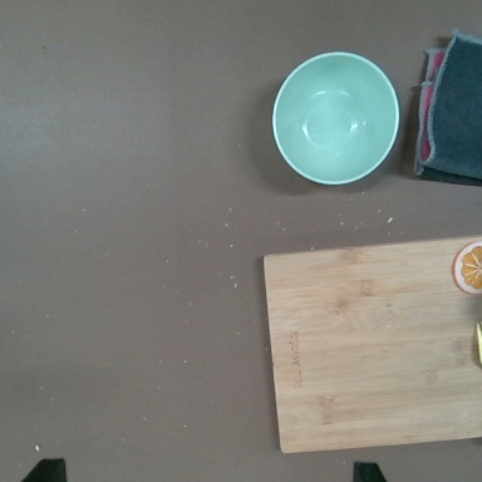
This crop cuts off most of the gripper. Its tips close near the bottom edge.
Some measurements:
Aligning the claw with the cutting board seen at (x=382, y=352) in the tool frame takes 16.7cm right and 4.7cm down.
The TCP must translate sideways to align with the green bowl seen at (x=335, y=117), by 10.5cm right.
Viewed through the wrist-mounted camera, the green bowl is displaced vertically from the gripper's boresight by 20.4cm up.
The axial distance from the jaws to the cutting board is 38.0cm.
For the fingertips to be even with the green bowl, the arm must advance 35.6cm.
